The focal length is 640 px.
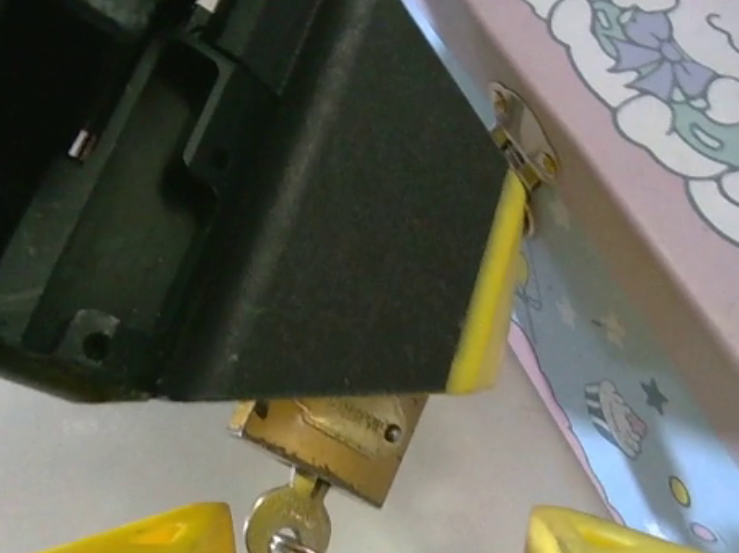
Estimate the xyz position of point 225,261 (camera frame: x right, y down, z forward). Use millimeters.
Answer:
(-16, -2, 72)

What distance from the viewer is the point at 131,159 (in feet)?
0.233

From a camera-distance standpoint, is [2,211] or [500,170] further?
[500,170]

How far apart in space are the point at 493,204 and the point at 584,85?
0.034 meters

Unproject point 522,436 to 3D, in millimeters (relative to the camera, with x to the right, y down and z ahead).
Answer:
(38, 40, 158)

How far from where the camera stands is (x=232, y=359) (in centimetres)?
6.7

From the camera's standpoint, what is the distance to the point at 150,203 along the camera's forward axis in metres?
0.072

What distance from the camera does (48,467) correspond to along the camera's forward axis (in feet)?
0.509

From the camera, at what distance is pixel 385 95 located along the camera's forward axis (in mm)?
81

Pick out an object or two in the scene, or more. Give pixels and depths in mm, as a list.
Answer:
- brass padlock [335,434]: 101 mm
- small silver key [287,532]: 99 mm

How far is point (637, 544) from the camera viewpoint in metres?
0.076

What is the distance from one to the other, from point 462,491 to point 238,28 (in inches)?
4.62

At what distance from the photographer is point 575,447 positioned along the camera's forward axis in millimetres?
154

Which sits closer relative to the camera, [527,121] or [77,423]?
[527,121]

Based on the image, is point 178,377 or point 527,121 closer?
point 178,377

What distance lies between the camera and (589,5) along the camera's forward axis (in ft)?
0.386
